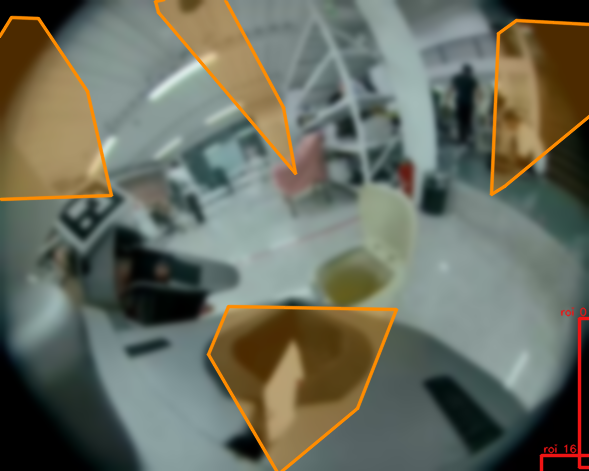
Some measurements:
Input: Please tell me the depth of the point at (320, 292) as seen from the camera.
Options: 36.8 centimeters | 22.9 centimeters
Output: 36.8 centimeters
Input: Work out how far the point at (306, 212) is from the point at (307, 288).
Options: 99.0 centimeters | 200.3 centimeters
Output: 99.0 centimeters
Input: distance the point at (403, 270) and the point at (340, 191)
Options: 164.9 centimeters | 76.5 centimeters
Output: 164.9 centimeters
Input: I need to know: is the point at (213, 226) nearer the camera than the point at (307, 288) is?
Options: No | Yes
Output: No
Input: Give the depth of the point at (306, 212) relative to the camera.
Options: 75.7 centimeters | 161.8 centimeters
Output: 161.8 centimeters
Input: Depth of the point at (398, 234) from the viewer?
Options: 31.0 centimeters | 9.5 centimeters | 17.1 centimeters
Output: 31.0 centimeters
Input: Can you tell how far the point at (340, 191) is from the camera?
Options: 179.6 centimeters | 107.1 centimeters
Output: 179.6 centimeters
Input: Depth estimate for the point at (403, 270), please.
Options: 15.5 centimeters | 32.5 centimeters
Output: 32.5 centimeters
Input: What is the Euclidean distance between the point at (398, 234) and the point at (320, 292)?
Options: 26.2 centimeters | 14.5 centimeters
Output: 26.2 centimeters
